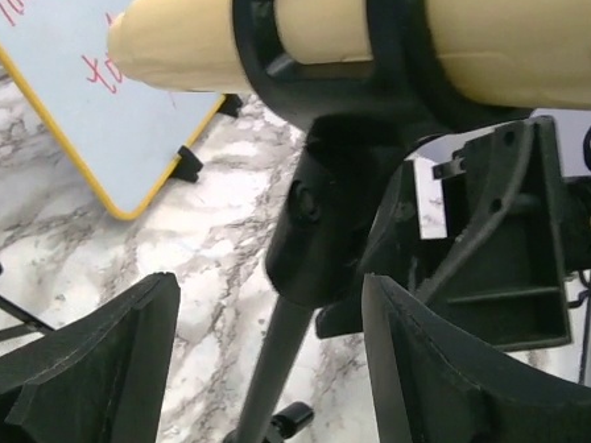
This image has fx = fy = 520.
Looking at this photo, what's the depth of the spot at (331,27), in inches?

~3.5 inches.

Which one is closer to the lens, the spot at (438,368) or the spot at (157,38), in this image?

The spot at (438,368).

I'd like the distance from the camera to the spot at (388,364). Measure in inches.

~4.5 inches.

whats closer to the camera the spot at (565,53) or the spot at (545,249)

The spot at (565,53).

